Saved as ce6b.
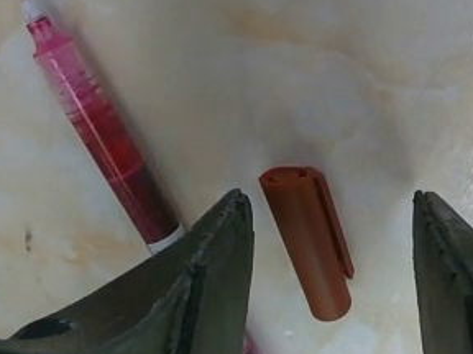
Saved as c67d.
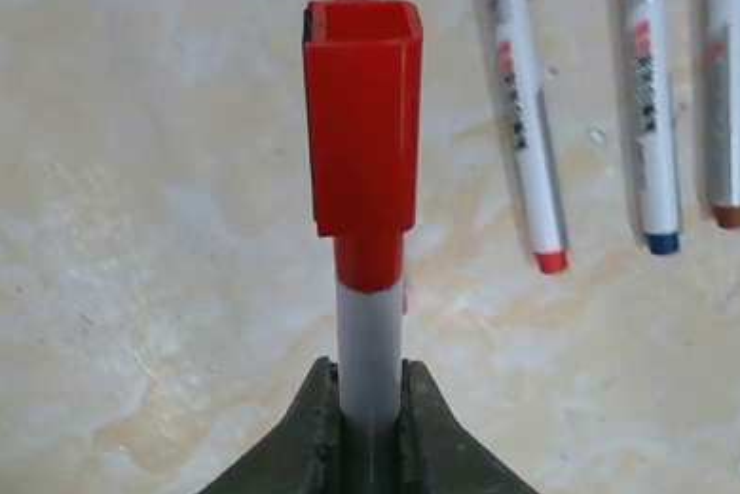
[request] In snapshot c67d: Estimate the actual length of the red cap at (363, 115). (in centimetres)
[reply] 3.2 cm
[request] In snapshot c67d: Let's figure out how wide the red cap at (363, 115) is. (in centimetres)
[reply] 1.1 cm
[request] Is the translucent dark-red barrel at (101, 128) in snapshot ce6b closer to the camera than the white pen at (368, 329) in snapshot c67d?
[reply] No
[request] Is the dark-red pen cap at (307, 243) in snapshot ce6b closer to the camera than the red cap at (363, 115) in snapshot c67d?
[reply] No
